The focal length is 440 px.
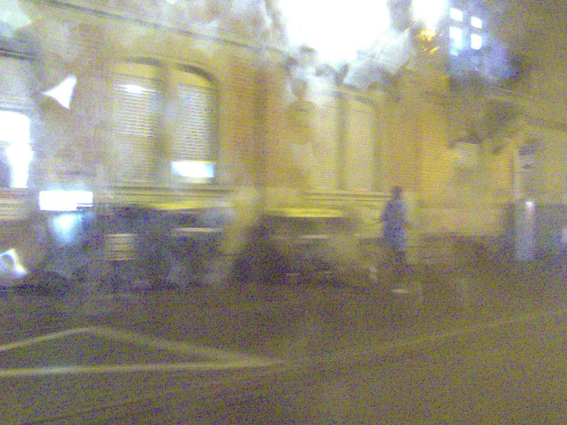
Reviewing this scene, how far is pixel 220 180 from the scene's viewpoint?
824 centimetres

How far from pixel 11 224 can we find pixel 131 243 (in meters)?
1.93

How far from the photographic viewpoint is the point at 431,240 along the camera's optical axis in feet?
37.8

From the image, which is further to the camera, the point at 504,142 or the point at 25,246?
the point at 504,142

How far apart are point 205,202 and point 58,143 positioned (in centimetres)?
249

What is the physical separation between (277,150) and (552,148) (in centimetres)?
1110

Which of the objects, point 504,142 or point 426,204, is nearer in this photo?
point 426,204

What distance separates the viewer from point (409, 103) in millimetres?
11038

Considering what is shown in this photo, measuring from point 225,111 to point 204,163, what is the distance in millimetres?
1039

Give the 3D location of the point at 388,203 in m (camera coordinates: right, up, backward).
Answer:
(1.74, 0.15, -7.47)

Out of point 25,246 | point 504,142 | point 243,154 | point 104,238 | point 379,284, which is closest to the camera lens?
point 104,238

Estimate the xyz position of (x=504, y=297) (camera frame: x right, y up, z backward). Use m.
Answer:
(3.52, -1.30, -7.33)

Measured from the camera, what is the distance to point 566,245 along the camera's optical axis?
44.8 ft

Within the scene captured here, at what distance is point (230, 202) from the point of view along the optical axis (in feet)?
27.5

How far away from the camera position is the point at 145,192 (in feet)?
24.3

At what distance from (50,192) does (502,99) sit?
423 inches

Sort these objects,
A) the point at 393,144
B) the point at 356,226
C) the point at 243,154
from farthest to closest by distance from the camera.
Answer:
1. the point at 393,144
2. the point at 356,226
3. the point at 243,154

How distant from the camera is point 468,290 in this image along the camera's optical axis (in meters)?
7.83

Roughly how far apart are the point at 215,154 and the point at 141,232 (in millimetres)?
2377

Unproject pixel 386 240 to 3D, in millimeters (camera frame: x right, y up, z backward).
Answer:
(1733, -453, -7581)

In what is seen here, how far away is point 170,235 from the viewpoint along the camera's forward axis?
695 centimetres

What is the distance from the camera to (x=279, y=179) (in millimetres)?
8851

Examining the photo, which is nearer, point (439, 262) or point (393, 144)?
point (393, 144)
